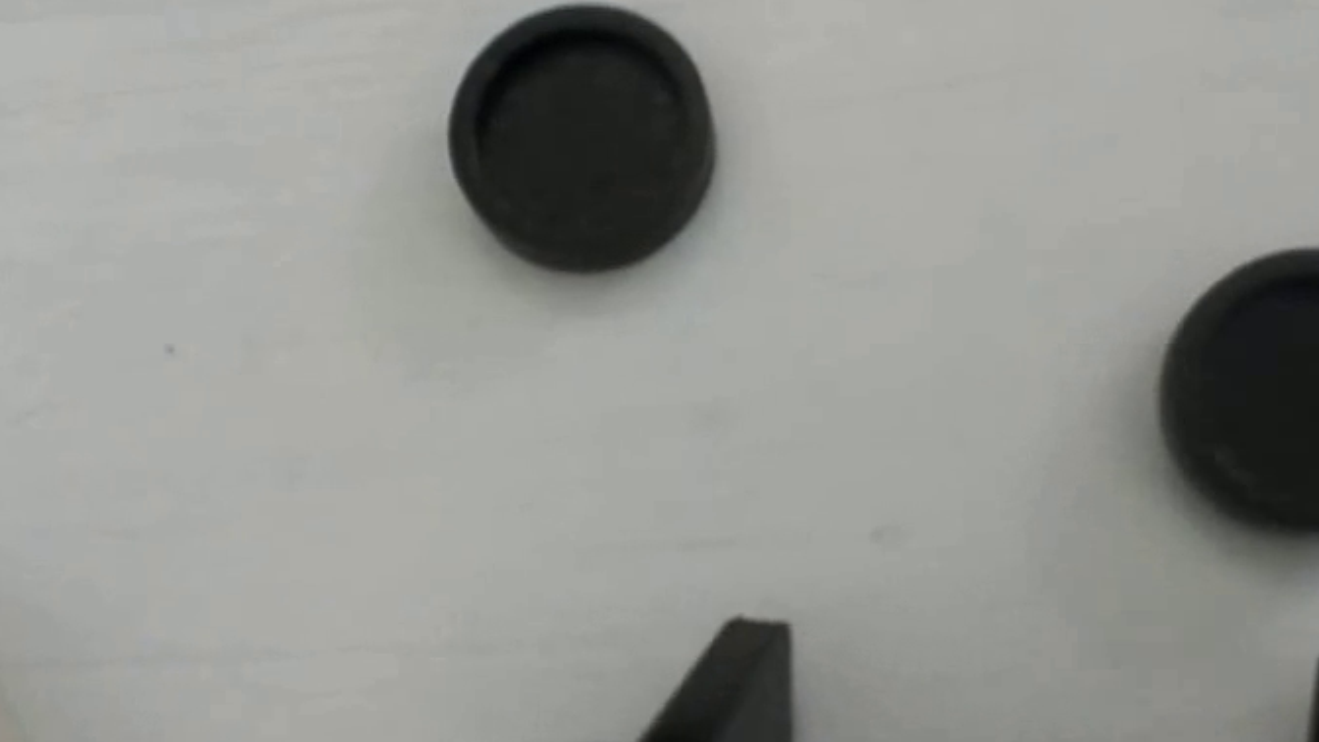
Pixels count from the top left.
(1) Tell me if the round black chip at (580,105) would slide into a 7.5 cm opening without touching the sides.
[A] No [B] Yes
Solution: B
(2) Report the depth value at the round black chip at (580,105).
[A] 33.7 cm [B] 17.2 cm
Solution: B
